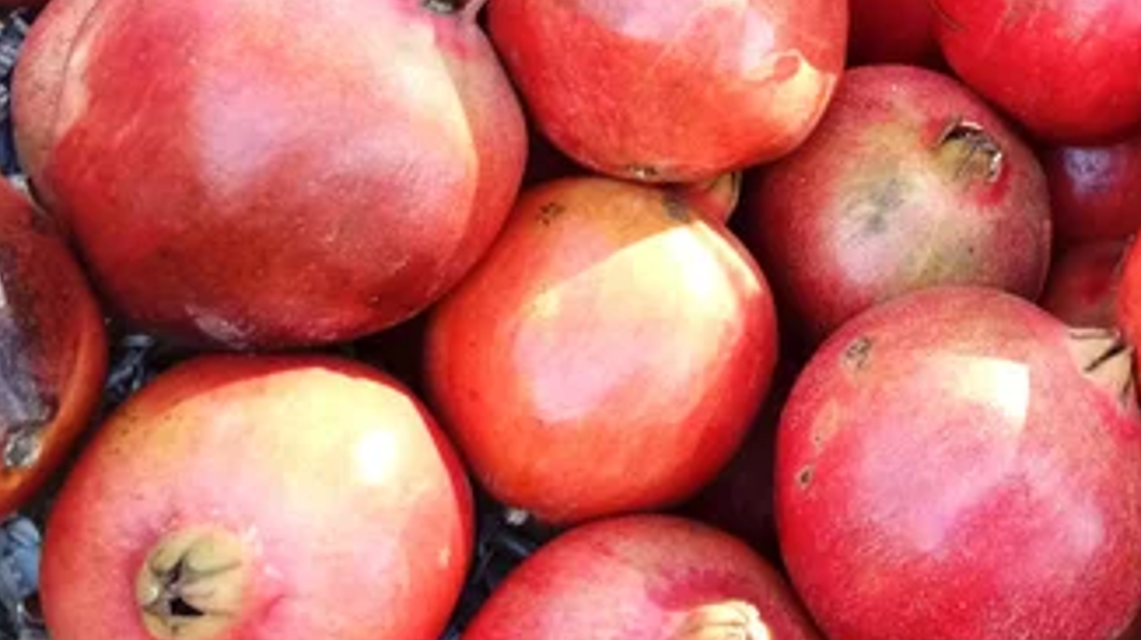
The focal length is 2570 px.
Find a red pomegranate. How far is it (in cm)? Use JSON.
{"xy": [264, 131], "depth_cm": 55.0}
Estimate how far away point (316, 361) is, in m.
0.582
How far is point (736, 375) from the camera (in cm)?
60.8
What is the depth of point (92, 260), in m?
0.571
